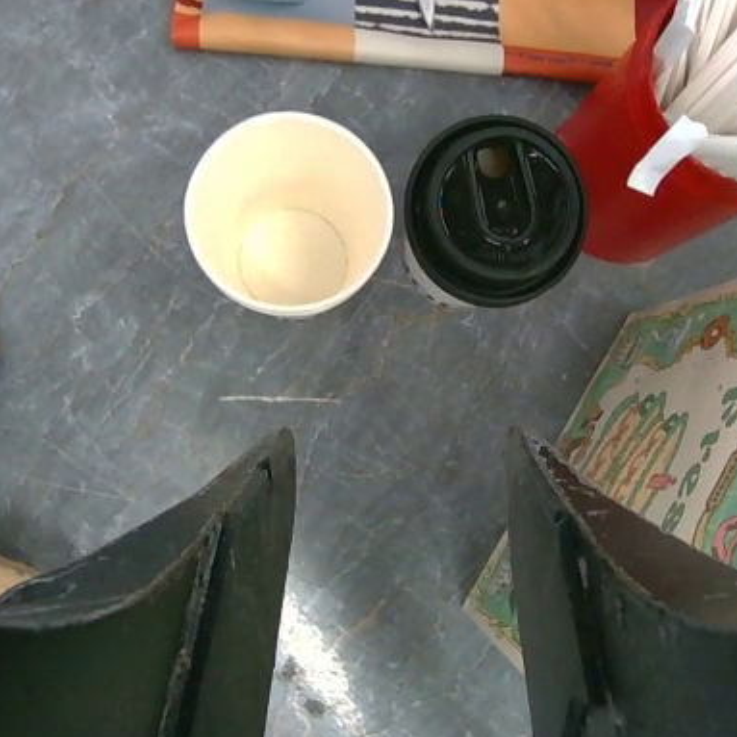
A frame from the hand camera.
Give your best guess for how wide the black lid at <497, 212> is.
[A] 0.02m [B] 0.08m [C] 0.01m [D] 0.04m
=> B
